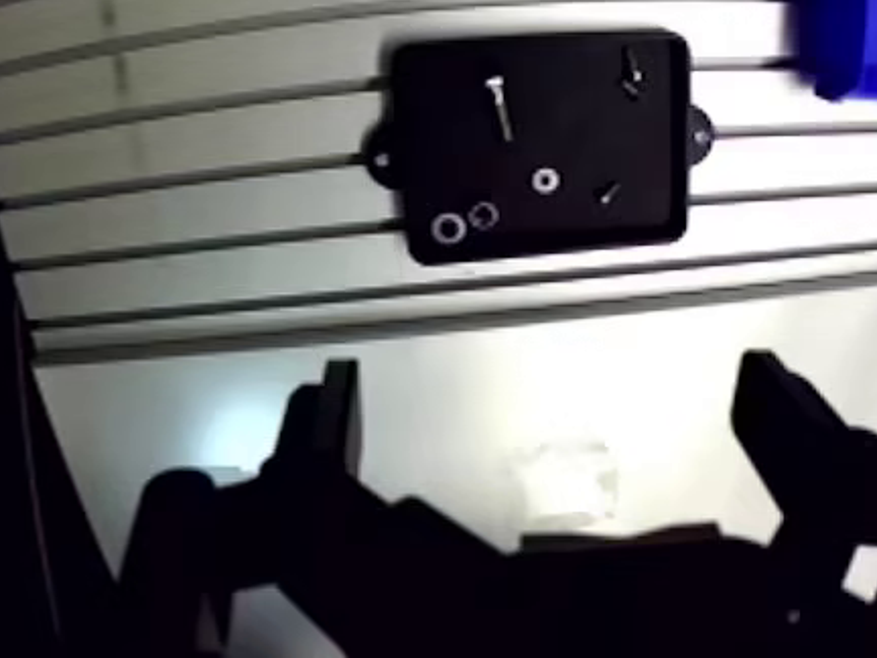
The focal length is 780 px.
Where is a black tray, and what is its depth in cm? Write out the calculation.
Location: (563, 230)
Endpoints: (531, 32), (544, 251)
Size in pixels = sqrt((544 - 531)^2 + (251 - 32)^2) = 219 px
Real size ≈ 15.1 cm
Distance = focal length * real size / size in pixels = 780 * 15.1 / 219 = 53.8 cm
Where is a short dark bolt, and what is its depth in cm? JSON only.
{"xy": [632, 66], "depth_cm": 49.2}
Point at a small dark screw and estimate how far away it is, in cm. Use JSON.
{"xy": [612, 191], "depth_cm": 52.7}
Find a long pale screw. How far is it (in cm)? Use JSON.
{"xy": [502, 114], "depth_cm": 49.8}
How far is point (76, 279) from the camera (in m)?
0.548
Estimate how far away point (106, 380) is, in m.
0.568
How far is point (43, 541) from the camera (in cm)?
60.6
